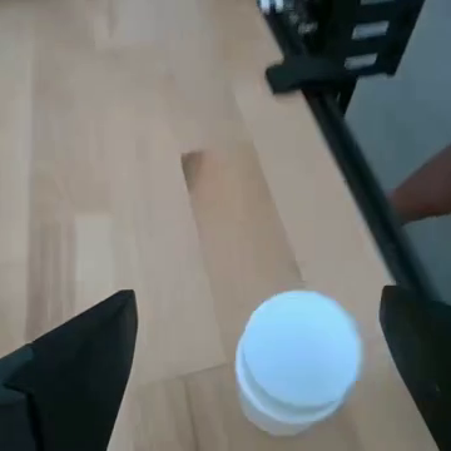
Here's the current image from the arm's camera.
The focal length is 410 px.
> left shift needed to align gripper with the upright white pill bottle at x=297, y=357? Reply YES or NO.
NO
> As seen by the hand camera, should the hand move up or down to line up on the upright white pill bottle at x=297, y=357?
Down
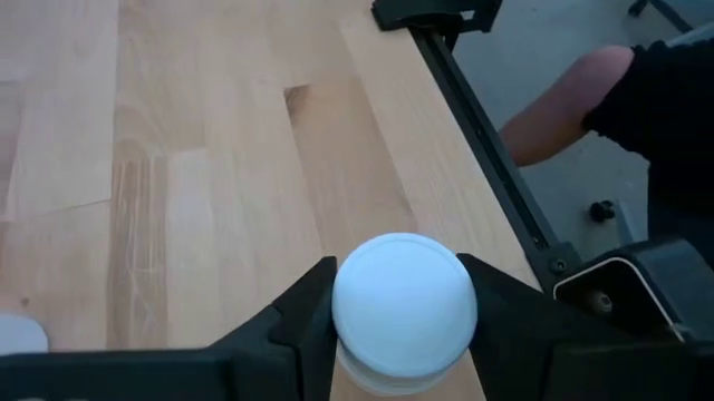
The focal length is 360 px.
> left shift needed to align gripper with the round white cap at x=348, y=301? Reply YES or NO.
YES
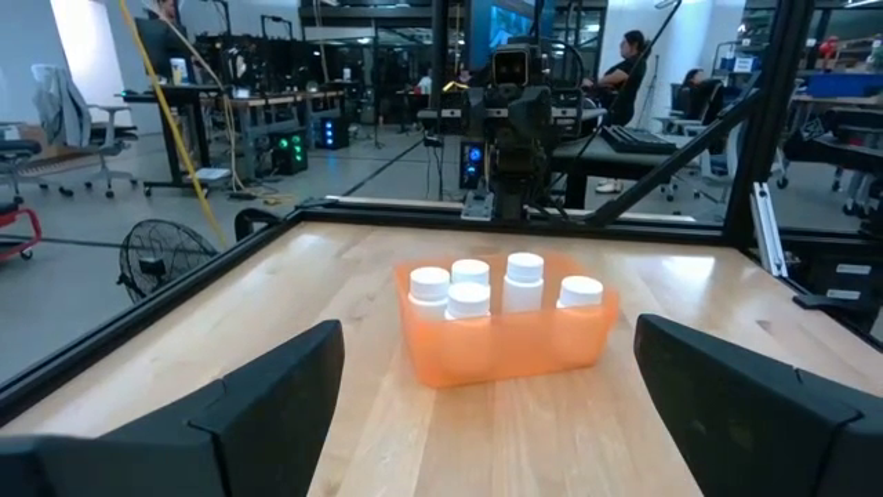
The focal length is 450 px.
> left shift needed to align gripper with the basket at x=498, y=351? Reply YES or NO.
NO
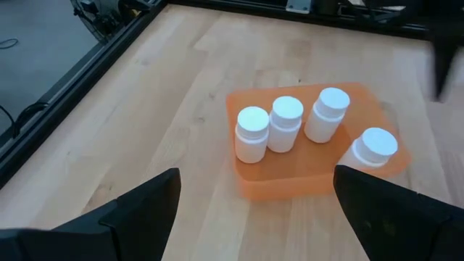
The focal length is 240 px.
> left shift needed to align gripper with the basket at x=291, y=184? Reply YES or NO.
NO
